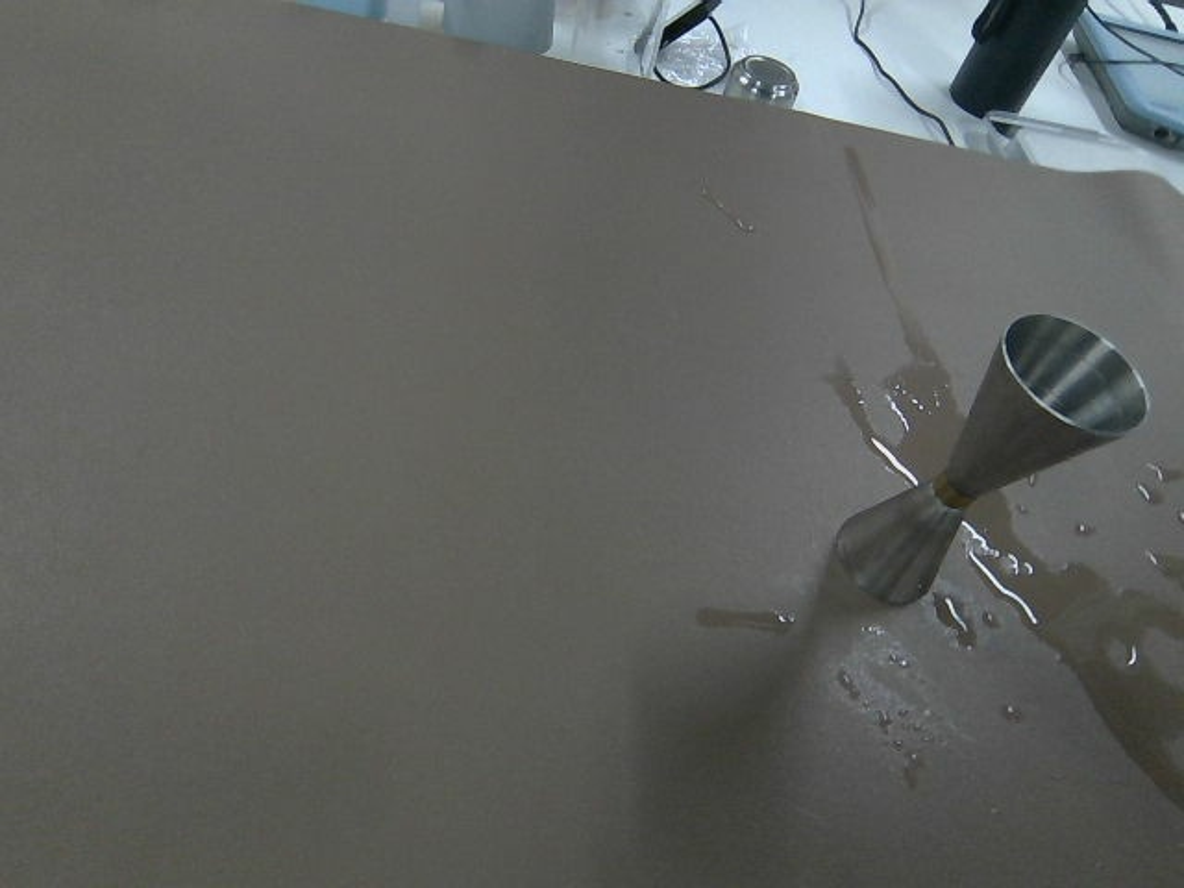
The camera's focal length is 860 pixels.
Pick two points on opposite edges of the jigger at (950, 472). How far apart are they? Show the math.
Physical size ≈ 12.3 cm
Opposite edges: (841, 559), (1112, 344)
Size in the image = sqrt((1112 - 841)^2 + (559 - 344)^2) = 346 px
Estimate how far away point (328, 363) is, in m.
0.35
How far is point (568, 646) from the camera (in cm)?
29.3
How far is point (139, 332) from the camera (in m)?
0.34
